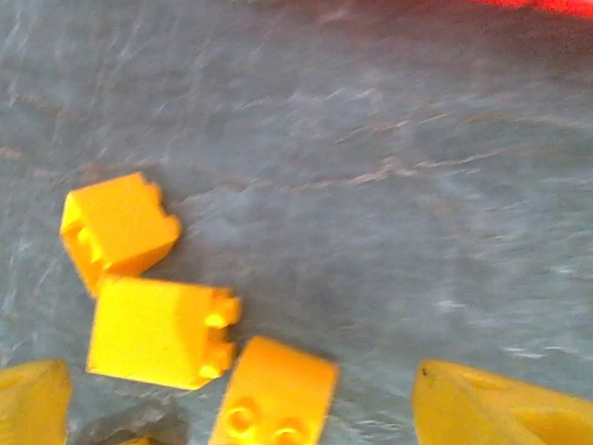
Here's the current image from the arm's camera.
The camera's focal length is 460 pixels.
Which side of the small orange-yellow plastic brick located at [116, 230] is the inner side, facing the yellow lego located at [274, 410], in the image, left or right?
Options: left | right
right
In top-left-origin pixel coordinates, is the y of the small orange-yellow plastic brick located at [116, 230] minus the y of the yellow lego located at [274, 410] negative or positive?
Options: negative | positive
negative
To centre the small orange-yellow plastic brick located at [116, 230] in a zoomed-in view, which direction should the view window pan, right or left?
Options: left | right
left
